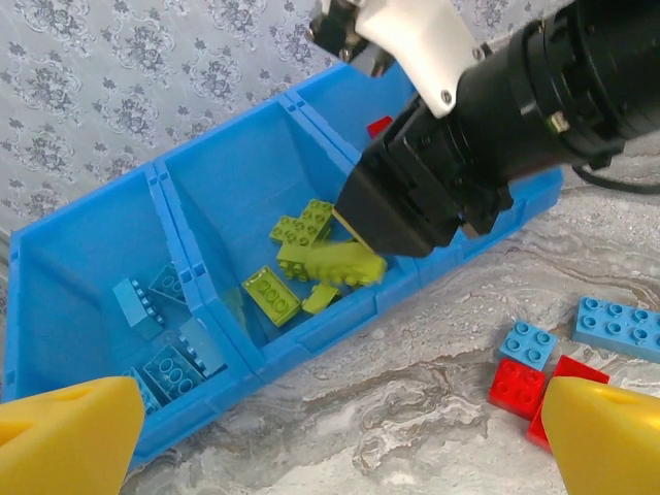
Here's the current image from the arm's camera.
Which is the far one, the point at (290, 291) or the point at (205, 283)?
The point at (290, 291)
How far off is the red lego at (520, 384) from whoever took this picture?
29.3 centimetres
From the camera, how far is the point at (457, 182)?
18.1 centimetres
Could you estimate how far the point at (557, 58) is from the camera?
14.1 centimetres
Work out how far the point at (443, 468) is from the camera's viewpoint.
28.9 centimetres
